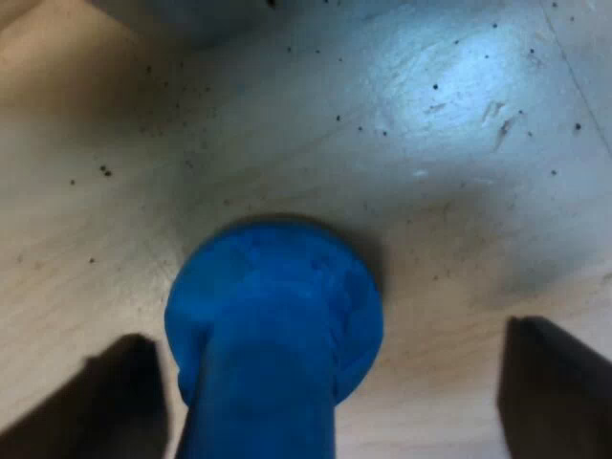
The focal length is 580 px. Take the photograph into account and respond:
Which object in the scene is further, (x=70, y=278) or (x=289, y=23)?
(x=70, y=278)

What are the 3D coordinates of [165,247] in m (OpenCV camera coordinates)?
(-0.036, 0.001, 0.140)

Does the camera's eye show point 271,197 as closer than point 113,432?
No

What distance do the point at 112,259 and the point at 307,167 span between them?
2.08 inches

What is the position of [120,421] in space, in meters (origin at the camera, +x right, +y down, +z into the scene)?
(-0.032, 0.029, 0.097)

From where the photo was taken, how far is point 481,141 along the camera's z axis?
0.130 m

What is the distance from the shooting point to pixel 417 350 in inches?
5.95

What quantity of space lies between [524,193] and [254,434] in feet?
0.274

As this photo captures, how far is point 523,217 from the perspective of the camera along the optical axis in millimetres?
137

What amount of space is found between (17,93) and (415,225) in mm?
93

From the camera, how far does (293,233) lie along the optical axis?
0.420 feet

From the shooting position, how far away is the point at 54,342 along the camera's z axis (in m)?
0.150

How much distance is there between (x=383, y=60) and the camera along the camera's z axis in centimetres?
12.3

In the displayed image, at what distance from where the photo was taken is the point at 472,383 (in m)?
0.155

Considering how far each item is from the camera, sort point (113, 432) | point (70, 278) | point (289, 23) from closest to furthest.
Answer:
point (113, 432)
point (289, 23)
point (70, 278)

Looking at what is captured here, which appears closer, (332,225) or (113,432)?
(113,432)

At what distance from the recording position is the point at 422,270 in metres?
0.142

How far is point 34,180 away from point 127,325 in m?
0.042

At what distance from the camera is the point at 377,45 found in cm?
12.2

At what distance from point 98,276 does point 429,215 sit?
8.2 centimetres

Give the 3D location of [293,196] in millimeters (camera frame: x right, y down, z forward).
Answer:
(-5, -11, 135)

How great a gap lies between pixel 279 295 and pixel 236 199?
1.07 inches

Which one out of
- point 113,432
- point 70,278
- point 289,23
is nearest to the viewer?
point 113,432
